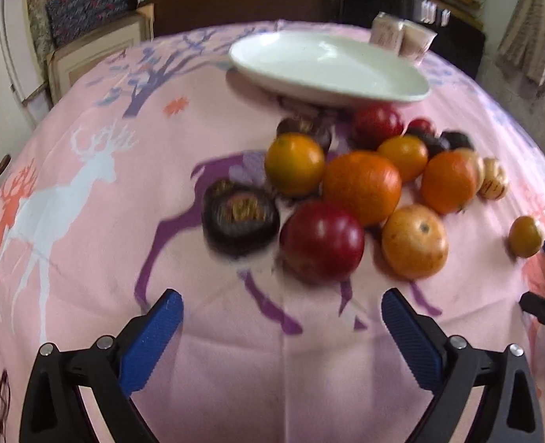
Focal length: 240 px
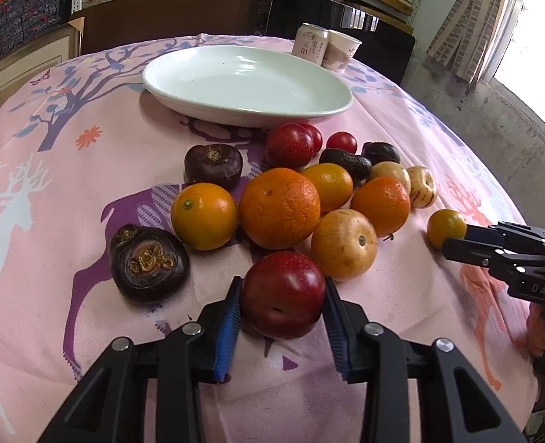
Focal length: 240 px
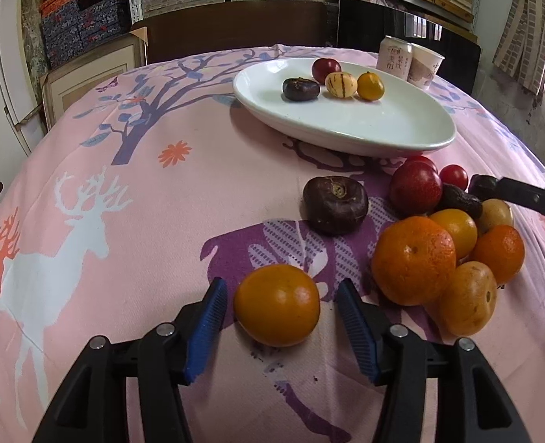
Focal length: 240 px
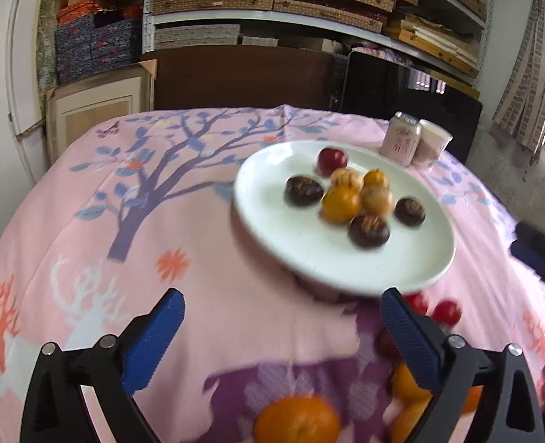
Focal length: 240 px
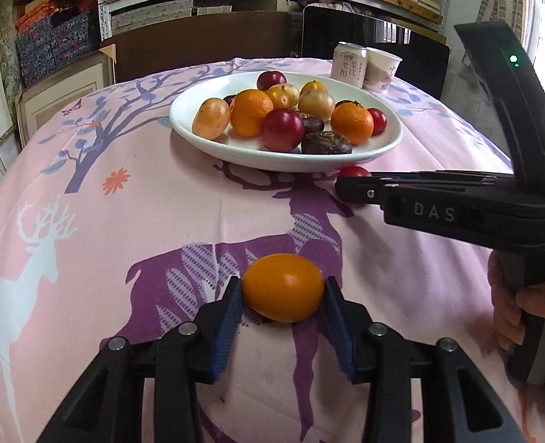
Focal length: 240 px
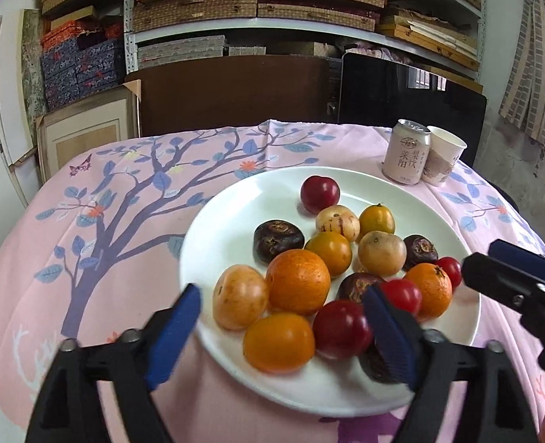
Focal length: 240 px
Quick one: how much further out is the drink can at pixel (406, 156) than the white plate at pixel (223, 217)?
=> Depth-wise, the drink can at pixel (406, 156) exceeds the white plate at pixel (223, 217) by 81 mm.
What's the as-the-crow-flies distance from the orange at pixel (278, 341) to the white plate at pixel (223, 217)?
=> The distance of the orange at pixel (278, 341) from the white plate at pixel (223, 217) is about 136 mm.
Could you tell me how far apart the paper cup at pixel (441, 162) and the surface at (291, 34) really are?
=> Going straight from the paper cup at pixel (441, 162) to the surface at (291, 34) covers 1008 mm.
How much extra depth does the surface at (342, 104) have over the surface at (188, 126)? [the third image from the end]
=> Along the optical axis, the surface at (342, 104) is offset behind the surface at (188, 126) by 572 mm.
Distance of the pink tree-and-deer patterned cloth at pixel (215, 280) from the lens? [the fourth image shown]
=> The estimated depth of the pink tree-and-deer patterned cloth at pixel (215, 280) from the camera is 195 mm.
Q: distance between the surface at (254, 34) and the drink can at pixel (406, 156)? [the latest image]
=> From the surface at (254, 34) to the drink can at pixel (406, 156) it is 1017 mm.
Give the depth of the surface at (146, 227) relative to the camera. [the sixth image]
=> The range from the camera to the surface at (146, 227) is 236 mm.
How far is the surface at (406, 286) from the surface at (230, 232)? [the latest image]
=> The distance of the surface at (406, 286) from the surface at (230, 232) is about 155 mm.
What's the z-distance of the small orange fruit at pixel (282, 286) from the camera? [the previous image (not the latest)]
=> The z-distance from the camera to the small orange fruit at pixel (282, 286) is 101 mm.
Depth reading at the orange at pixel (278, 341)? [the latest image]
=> The photo places the orange at pixel (278, 341) at a depth of 114 mm.
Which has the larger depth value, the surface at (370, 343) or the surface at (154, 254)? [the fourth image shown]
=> Between the surface at (370, 343) and the surface at (154, 254), the one lying at greater depth is the surface at (154, 254).
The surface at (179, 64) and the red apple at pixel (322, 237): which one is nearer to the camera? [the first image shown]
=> Weighing the surface at (179, 64) against the red apple at pixel (322, 237) for camera distance, the nearer is the red apple at pixel (322, 237).
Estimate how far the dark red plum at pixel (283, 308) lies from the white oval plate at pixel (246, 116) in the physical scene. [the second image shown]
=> The estimated distance from the dark red plum at pixel (283, 308) to the white oval plate at pixel (246, 116) is 148 mm.
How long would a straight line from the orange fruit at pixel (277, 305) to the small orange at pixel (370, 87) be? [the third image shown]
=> The direct distance between the orange fruit at pixel (277, 305) and the small orange at pixel (370, 87) works out to 281 mm.
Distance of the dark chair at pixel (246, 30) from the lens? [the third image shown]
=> The camera is separated from the dark chair at pixel (246, 30) by 825 mm.
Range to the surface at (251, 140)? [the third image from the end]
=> In camera coordinates, the surface at (251, 140) has a depth of 390 mm.
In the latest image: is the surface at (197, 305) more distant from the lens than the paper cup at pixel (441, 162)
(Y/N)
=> N
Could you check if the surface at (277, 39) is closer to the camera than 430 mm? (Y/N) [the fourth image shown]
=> N
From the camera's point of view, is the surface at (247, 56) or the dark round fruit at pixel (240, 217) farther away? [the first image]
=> Comparing the surface at (247, 56) and the dark round fruit at pixel (240, 217), the more distant object is the surface at (247, 56).
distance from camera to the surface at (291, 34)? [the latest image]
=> The distance between the lens and the surface at (291, 34) is 892 mm.
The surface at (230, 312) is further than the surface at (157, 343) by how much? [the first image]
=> The surface at (230, 312) sits deeper in the scene than the surface at (157, 343), by 35 mm.
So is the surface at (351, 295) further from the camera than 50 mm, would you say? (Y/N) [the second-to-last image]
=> Y
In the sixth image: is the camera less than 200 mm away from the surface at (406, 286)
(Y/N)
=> Y
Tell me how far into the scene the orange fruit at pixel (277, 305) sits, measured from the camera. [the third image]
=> From the lens, the orange fruit at pixel (277, 305) is about 91 mm away.
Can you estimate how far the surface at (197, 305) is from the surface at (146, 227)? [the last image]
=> A string stretched from the surface at (146, 227) to the surface at (197, 305) would measure 170 mm.
